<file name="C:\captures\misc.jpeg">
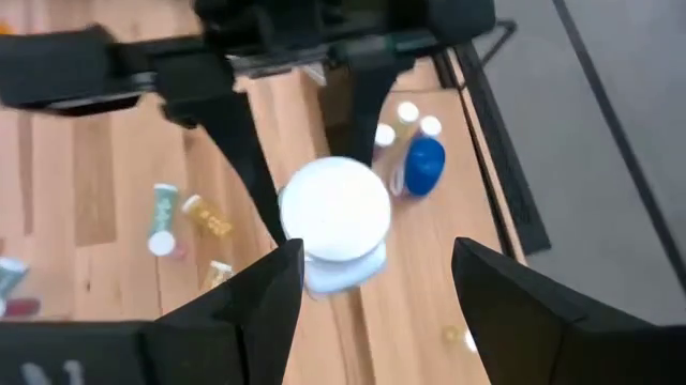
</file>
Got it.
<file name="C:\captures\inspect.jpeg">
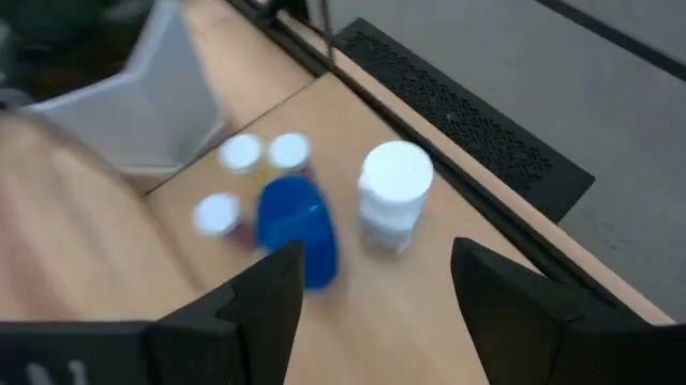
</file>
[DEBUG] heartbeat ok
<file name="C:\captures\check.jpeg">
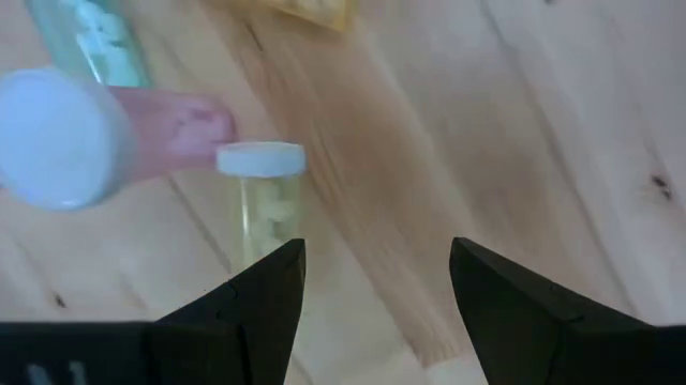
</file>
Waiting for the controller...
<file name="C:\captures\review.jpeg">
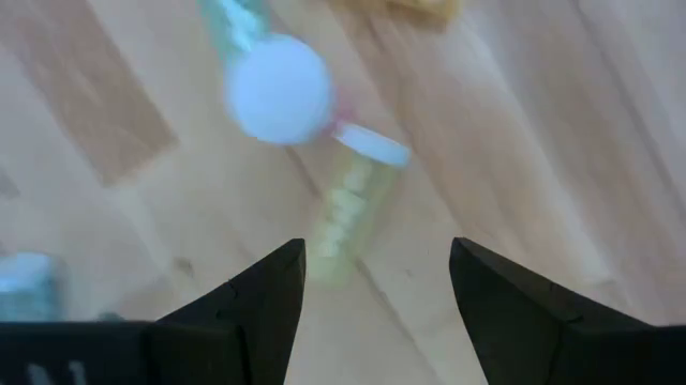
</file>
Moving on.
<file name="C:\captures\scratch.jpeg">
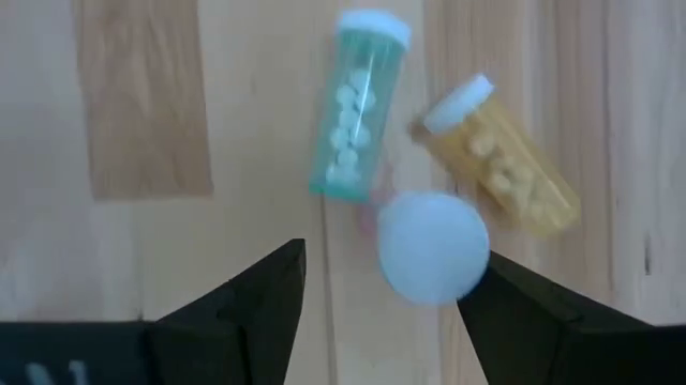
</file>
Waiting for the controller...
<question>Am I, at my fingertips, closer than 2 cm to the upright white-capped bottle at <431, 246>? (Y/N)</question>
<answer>N</answer>
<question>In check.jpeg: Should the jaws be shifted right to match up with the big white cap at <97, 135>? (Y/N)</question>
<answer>N</answer>
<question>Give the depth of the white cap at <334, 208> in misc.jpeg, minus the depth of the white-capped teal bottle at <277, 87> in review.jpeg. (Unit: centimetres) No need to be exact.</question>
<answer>4 cm</answer>
